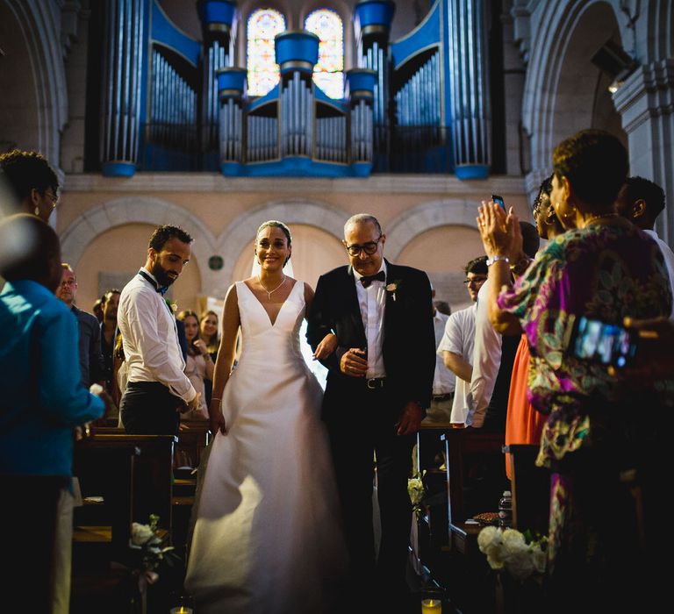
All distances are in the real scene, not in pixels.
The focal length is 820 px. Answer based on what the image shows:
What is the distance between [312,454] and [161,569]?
1018 millimetres

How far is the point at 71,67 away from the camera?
12047 millimetres

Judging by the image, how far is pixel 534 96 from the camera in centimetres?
1175

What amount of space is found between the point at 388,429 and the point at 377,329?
51 centimetres

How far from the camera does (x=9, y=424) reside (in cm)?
241

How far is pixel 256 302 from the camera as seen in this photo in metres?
4.41

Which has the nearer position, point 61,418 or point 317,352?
point 61,418

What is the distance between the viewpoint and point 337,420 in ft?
13.2

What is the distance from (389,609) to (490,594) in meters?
0.59

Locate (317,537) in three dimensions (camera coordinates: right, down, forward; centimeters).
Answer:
(-10, 112, 398)

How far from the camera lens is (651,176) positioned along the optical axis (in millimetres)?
7945

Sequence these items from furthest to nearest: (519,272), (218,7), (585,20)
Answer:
(218,7)
(585,20)
(519,272)

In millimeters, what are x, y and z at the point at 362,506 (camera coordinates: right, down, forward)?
(124, 954, 3926)

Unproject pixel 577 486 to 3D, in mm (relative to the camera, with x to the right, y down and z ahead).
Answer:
(665, 495, 2268)

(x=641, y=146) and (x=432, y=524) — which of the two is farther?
(x=641, y=146)

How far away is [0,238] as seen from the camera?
8.21ft

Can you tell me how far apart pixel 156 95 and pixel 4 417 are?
10.6 m

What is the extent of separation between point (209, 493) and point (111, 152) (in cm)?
869

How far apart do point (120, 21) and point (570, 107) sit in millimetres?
6578

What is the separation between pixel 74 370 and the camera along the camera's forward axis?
2465 millimetres

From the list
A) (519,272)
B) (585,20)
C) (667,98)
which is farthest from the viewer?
(585,20)

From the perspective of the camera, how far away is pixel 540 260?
93.7 inches

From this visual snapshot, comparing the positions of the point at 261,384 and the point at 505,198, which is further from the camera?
the point at 505,198
